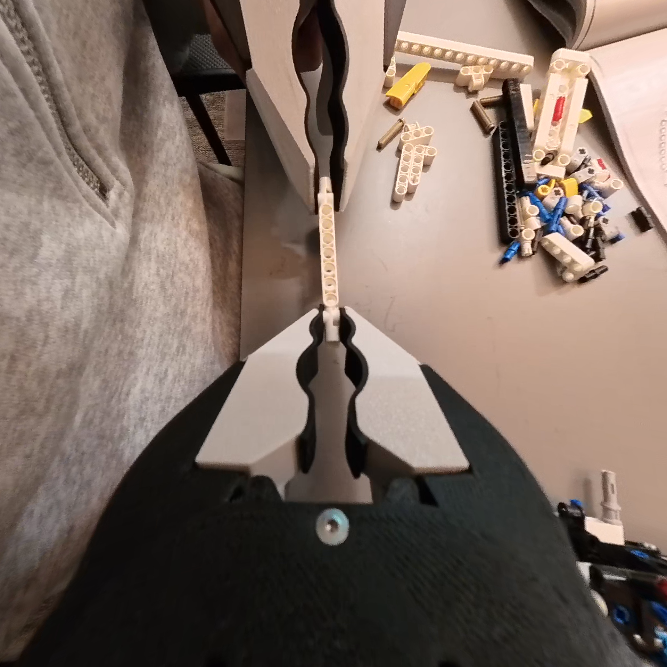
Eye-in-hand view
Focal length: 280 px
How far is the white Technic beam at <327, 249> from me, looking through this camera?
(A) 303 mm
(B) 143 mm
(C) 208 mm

B

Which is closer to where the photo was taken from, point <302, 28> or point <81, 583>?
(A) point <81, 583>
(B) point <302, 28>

A

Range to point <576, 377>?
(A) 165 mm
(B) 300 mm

A

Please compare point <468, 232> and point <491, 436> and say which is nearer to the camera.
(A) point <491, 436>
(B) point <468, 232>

A

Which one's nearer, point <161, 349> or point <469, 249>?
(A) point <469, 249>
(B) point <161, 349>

B

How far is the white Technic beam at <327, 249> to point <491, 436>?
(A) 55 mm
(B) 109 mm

B

